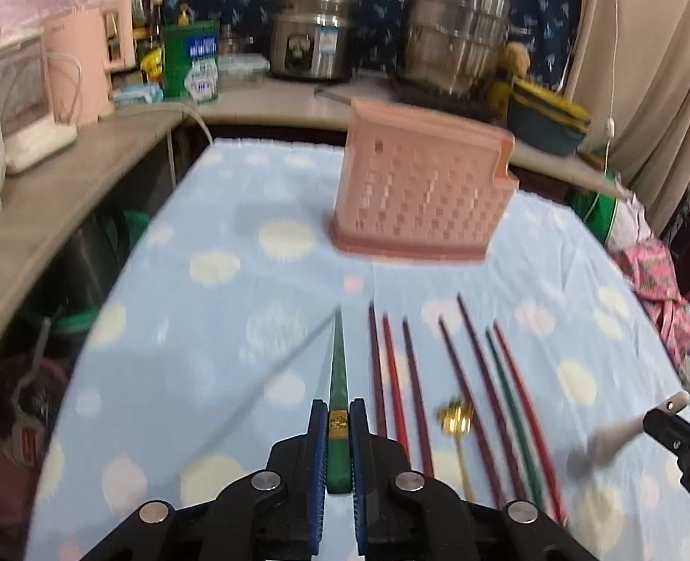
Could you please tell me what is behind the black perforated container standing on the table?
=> The perforated container on the table is actually pink rather than black, and a kitchen counter is behind it.
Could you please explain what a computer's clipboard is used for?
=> A computer's clipboard temporarily holds copied or cut content so that it can be pasted elsewhere.
How much distance separates the camera from the pink kettle at (81, 71)?
=> The depth is 446mm.
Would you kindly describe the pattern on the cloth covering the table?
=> The cloth has a pattern of round dots in pale colours on a light blue background.
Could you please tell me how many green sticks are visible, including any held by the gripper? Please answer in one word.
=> Two
how far away is the pink perforated utensil holder at (418, 205) from the camera in this shot
=> 347mm from the camera.
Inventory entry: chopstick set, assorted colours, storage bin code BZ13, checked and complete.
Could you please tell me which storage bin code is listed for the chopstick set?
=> The storage bin code listed for the chopstick set is BZ13.
Any idea how far the pink kettle at (81, 71) is from the pink perforated utensil holder at (418, 205)?
=> Roughly 627mm in a straight line.
